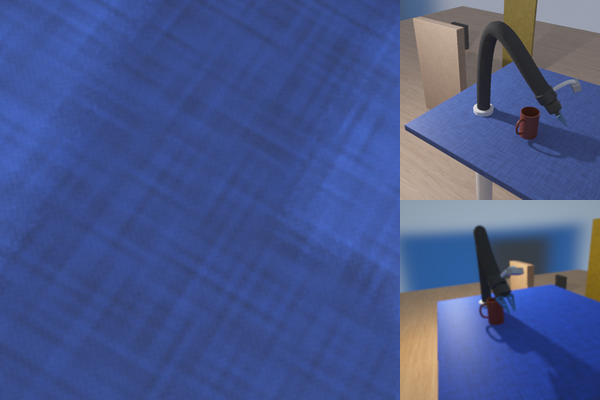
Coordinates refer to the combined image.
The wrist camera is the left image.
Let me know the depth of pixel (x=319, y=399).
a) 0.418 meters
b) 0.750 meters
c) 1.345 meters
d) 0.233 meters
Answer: d) 0.233 meters
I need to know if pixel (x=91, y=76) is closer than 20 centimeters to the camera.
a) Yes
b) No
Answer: b) No
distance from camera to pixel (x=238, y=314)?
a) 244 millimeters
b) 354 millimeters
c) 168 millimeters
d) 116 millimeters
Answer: a) 244 millimeters
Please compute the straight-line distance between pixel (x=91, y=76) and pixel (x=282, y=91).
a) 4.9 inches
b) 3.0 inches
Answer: b) 3.0 inches
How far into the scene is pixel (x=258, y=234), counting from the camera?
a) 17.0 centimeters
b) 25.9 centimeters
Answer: b) 25.9 centimeters
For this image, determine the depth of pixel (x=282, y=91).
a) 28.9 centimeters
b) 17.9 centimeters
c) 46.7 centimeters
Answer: a) 28.9 centimeters
